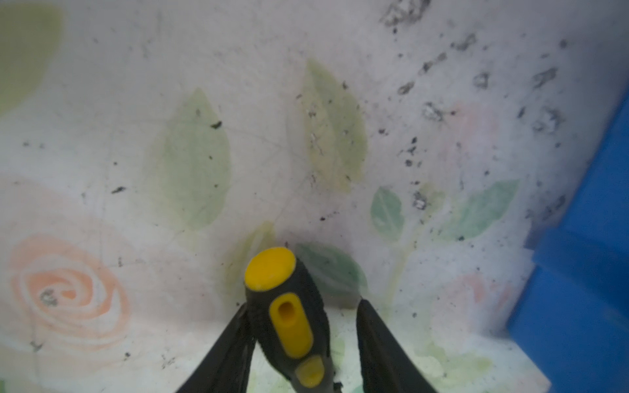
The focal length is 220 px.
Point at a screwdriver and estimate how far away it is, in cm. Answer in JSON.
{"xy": [287, 317], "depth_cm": 7.3}
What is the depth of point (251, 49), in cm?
6.9
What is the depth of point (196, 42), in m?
0.07
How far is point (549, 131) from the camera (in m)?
0.08
